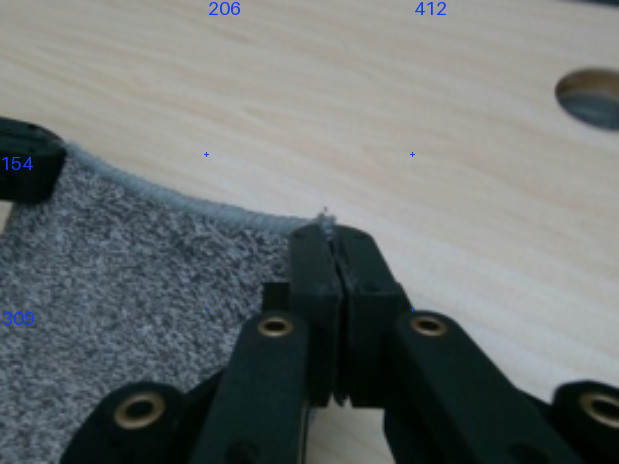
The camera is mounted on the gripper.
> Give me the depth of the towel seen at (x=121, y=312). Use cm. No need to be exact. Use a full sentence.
The camera is separated from the towel seen at (x=121, y=312) by 16 cm.
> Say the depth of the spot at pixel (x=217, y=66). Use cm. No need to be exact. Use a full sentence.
Along the camera's viewing axis, the spot at pixel (x=217, y=66) is 26 cm out.
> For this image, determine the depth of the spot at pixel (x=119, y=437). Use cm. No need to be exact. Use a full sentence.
The scene depth at the spot at pixel (x=119, y=437) is 5 cm.
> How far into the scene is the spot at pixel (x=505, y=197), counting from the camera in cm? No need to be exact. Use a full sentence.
The picture puts the spot at pixel (x=505, y=197) at a depth of 20 cm.
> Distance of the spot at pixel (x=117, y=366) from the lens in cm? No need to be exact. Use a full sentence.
The spot at pixel (x=117, y=366) lies at roughly 16 cm from the camera.
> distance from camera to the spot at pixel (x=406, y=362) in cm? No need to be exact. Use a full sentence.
The distance from the camera to the spot at pixel (x=406, y=362) is 7 cm.
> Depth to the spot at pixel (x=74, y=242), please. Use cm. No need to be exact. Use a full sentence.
The spot at pixel (x=74, y=242) is at a depth of 16 cm.
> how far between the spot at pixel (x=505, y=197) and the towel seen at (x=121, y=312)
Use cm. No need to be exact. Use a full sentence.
The actual distance between the spot at pixel (x=505, y=197) and the towel seen at (x=121, y=312) is close to 17 cm.
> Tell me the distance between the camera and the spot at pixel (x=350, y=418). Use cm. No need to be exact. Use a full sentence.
The estimated depth of the spot at pixel (x=350, y=418) from the camera is 15 cm.
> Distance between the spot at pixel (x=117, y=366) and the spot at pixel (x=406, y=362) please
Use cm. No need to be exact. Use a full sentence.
The spot at pixel (x=117, y=366) and the spot at pixel (x=406, y=362) are 13 cm apart.
